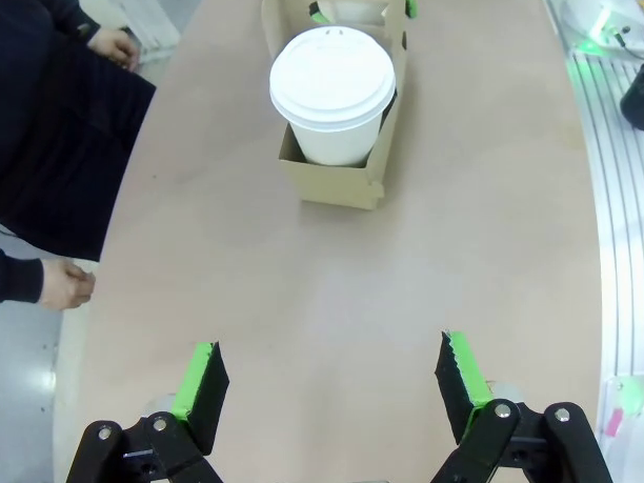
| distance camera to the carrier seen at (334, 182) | 34.8 cm |
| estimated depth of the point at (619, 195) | 48.3 cm |
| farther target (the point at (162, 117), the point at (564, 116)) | the point at (162, 117) |
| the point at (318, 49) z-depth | 25.8 cm |
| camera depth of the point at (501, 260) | 35.3 cm |
